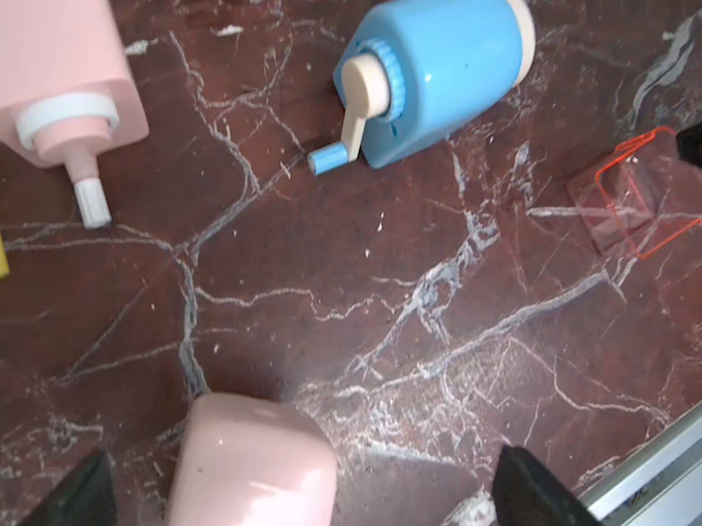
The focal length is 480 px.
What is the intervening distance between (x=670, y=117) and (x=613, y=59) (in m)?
0.053

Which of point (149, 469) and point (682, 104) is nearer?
point (149, 469)

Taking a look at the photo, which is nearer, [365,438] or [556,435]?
[365,438]

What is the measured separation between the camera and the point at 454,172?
11.18 inches

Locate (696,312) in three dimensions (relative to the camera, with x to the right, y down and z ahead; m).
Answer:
(0.212, 0.026, 0.328)

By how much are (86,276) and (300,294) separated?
104 millimetres

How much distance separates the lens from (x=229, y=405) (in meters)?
0.186

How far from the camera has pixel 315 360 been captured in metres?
0.253

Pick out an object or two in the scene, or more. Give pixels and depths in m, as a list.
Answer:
- pink sharpener [244, 513]: 0.163 m

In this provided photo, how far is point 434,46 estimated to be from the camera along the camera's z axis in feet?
0.620

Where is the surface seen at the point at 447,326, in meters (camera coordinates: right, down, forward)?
(0.051, 0.030, 0.277)

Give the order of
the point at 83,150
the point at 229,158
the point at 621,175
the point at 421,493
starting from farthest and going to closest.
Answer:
the point at 621,175, the point at 421,493, the point at 229,158, the point at 83,150

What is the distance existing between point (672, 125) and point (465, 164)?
15.8 centimetres

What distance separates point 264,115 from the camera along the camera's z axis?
0.252m

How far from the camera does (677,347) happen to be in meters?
0.322

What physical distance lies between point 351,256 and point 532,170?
0.127 m

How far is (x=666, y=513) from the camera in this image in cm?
30.9

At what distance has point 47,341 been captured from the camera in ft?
0.709
